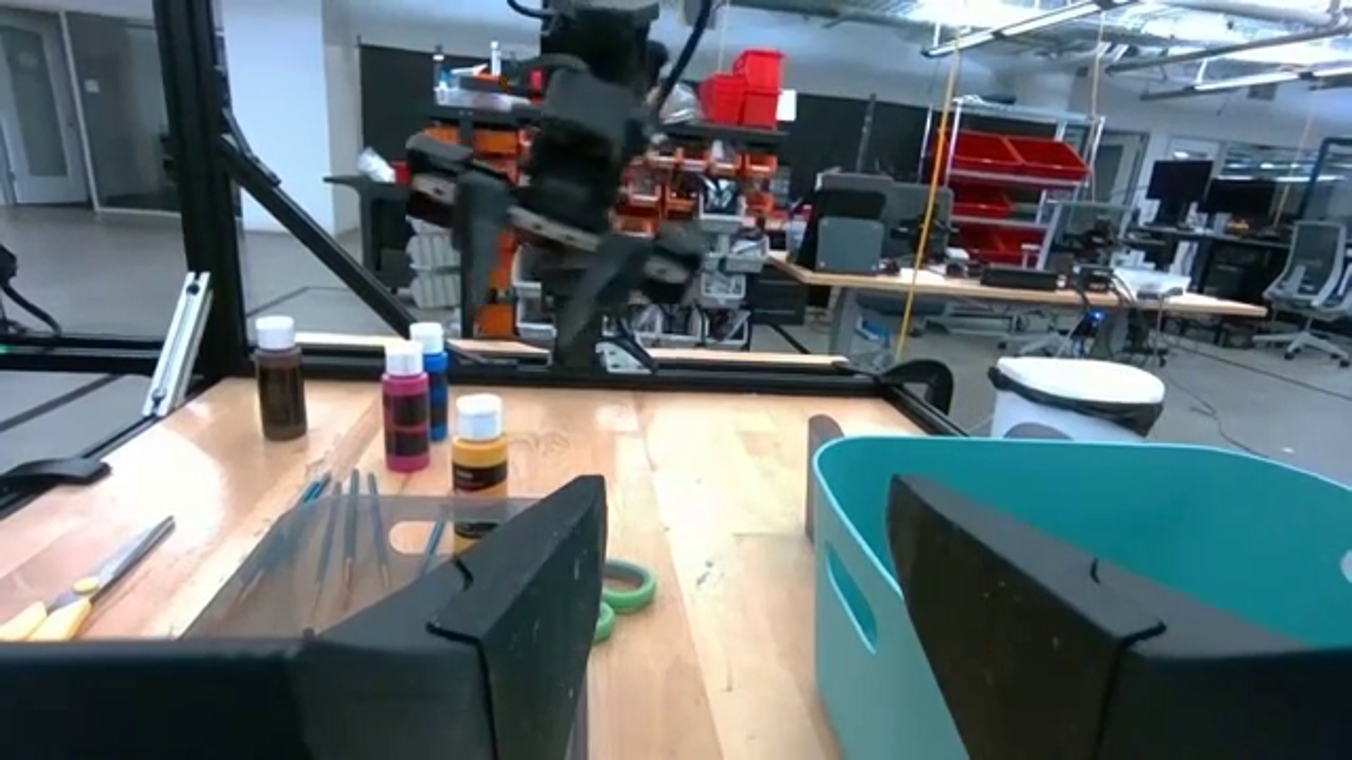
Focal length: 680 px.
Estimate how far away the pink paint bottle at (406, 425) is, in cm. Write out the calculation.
Real span: about 10.1 cm
Edge pixels: (403, 342), (409, 471)
Span in pixels = sqrt((409 - 403)^2 + (471 - 342)^2) = 129 px
Distance = focal length * real span / span in pixels = 680 * 10.1 / 129 = 53.2 cm
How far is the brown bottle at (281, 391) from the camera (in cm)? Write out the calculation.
Real span: about 10.1 cm
Edge pixels: (274, 318), (286, 440)
Span in pixels = sqrt((286 - 274)^2 + (440 - 318)^2) = 123 px
Distance = focal length * real span / span in pixels = 680 * 10.1 / 123 = 55.8 cm
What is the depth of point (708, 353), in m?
0.888
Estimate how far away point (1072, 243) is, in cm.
324.4
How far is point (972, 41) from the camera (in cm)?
506.2
